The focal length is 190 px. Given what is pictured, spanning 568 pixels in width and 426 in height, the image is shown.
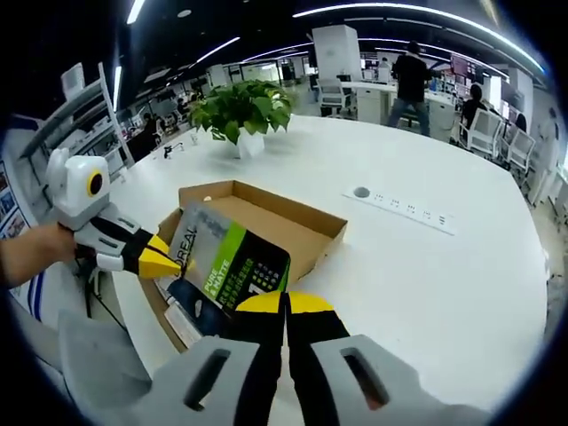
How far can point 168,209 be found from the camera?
0.519 meters

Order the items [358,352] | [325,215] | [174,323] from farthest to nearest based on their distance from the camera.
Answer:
[325,215] > [174,323] > [358,352]

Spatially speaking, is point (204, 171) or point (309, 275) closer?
point (309, 275)

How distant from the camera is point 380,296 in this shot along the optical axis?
237mm

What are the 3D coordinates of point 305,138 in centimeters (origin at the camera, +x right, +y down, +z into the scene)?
(8.8, -29.6, 73.8)

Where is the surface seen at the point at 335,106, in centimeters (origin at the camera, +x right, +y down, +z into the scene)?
(88.0, -178.5, 277.5)

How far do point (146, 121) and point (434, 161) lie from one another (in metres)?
7.036

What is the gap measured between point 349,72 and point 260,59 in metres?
3.109

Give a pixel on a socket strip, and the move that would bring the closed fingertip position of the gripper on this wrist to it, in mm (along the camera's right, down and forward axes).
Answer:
[404,209], offset (256, -55, 230)

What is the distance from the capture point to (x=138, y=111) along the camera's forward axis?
13.474 feet

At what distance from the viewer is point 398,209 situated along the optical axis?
1.183 feet

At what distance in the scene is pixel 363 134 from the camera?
0.701 meters

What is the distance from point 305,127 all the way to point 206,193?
650 mm

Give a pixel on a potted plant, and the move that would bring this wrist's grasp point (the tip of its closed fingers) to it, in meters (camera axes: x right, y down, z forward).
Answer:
(238, 112), offset (-0.159, -0.366, 0.397)

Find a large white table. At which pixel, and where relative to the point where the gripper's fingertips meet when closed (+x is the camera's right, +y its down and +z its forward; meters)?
(426, 267), offset (0.238, 0.046, 0.120)

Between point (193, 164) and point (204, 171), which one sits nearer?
point (204, 171)

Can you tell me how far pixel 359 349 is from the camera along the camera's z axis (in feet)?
0.155

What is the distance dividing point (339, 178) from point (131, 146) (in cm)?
271.2

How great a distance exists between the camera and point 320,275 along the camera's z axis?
28.9 centimetres

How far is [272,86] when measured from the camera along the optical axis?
531 mm

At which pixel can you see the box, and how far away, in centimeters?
(266, 222), 35.3 centimeters
